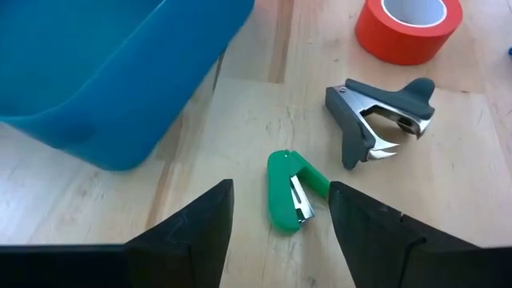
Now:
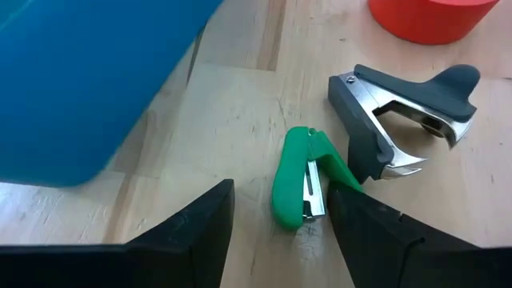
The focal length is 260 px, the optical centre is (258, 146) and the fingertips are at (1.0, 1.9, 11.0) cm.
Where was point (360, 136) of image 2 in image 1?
[350, 130]
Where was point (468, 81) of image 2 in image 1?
[427, 89]
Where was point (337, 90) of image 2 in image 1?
[332, 97]
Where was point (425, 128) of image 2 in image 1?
[400, 126]
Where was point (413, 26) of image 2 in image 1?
[390, 50]
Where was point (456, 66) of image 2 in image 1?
[418, 78]
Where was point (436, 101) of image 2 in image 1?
[406, 104]
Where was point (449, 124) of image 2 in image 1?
[416, 121]
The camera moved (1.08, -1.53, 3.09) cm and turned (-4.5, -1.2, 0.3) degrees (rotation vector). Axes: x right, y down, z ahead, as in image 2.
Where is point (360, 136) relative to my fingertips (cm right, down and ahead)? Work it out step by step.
Same point in image 1: (350, 130)
Lens distortion: small
Corrected for the turn = (350, 130) rotated by (4.5, 1.2, -0.3) degrees = (357, 109)
Disparity in y = 109 - 136 = -27 px
Pixels from centre = 109 - 146 = -37 px
Depth = (focal length * move down - pixels from centre * move ahead) / disparity = (260 * (-1.53) - (-37) * 3.09) / (-27) = (-397.8 - (-114.33)) / (-27) = -283.47 / (-27) = 10.5 cm
Right of the camera = (x - centre x) * depth / focal length = (360 - 258) * 10.5 / 260 = 4.1 cm
Down from the camera = (y - centre y) * depth / focal length = (136 - 146) * 10.5 / 260 = -0.4 cm
From the fingertips = (right, down, depth) - fingertips = (4.1, -0.4, 10.5) - (1.0, 1.9, 11.0) = (3.1, -2.3, -0.5) cm
Is that point where the fingertips would close? no
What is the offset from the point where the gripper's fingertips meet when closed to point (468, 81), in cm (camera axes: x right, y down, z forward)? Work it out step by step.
Same point in image 1: (427, 89)
Lens distortion: small
Corrected for the turn = (427, 89) rotated by (4.5, 1.2, -0.3) degrees = (438, 65)
Disparity in x = 438 - 468 = -30 px
Pixels from centre = 438 - 258 = 180 px
Depth = (focal length * move right - pixels from centre * move ahead) / disparity = (260 * 1.08 - 180 * 3.09) / (-30) = (280.8 - 556.2) / (-30) = -275.4 / (-30) = 9.2 cm
Right of the camera = (x - centre x) * depth / focal length = (468 - 258) * 9.2 / 260 = 7.4 cm
Down from the camera = (y - centre y) * depth / focal length = (81 - 146) * 9.2 / 260 = -2.3 cm
From the fingertips = (right, down, depth) - fingertips = (7.4, -2.3, 9.2) - (1.0, 1.9, 11.0) = (6.4, -4.2, -1.8) cm
Is that point where the fingertips would close? no
